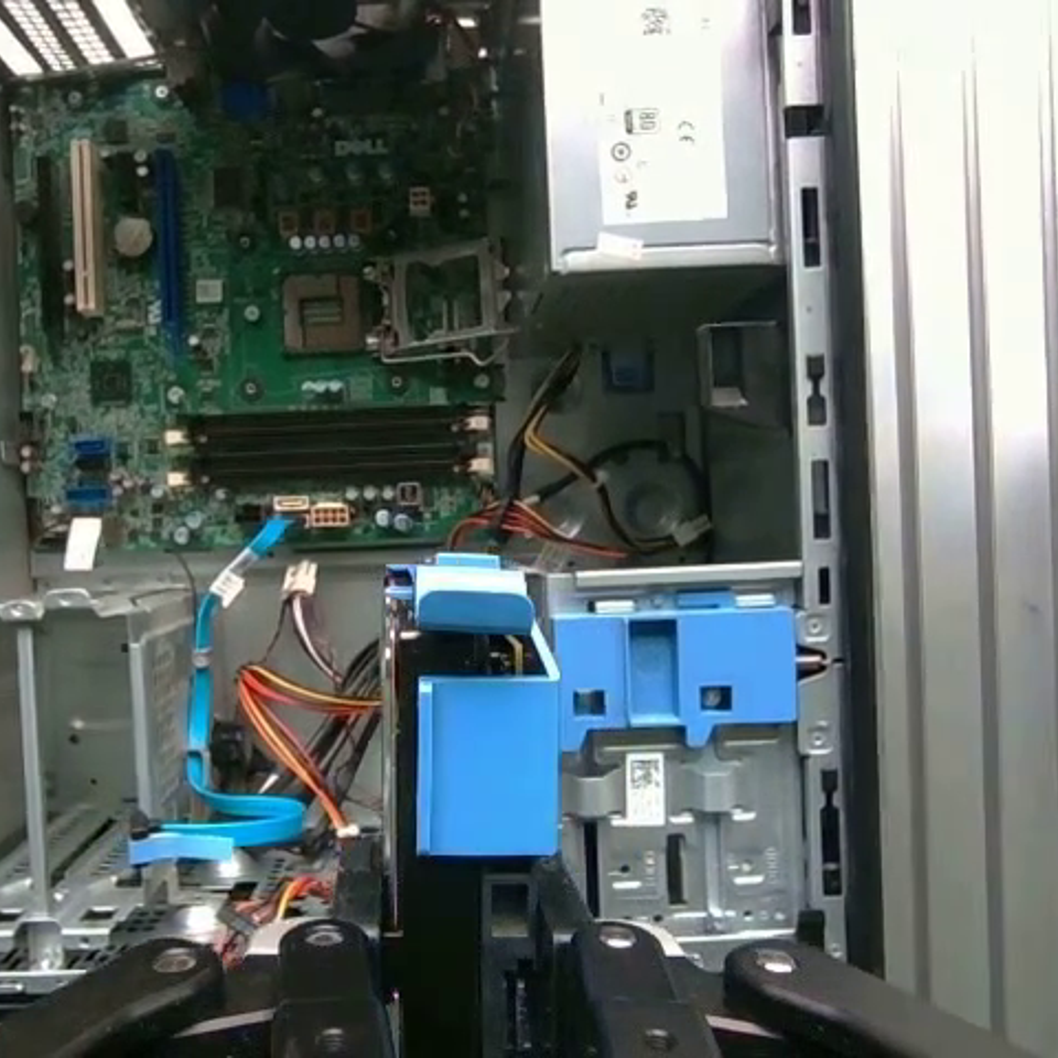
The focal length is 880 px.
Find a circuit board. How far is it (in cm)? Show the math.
Location: (258, 270)
Edge pixels: (21, 315), (497, 308)
Size in pixels = √((497 - 21)² + (315 - 308)²) = 476 px
Physical size ≈ 24.4 cm
Distance from the camera = focal length · physical size / size in pixels = 880 · 24.4 / 476 = 45.1 cm
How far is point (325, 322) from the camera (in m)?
0.444
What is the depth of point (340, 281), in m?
0.444
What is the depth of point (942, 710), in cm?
45.8
